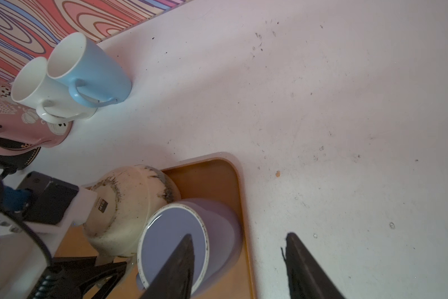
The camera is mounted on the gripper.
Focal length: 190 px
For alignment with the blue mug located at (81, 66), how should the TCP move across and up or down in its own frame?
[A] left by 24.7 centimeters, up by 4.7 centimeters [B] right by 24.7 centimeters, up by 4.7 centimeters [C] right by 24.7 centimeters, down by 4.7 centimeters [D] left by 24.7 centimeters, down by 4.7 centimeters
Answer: [A]
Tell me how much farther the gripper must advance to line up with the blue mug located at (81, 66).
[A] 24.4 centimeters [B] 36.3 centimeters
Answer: [A]
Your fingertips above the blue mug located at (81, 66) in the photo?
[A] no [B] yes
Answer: [A]
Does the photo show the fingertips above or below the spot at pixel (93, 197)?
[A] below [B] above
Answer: [A]
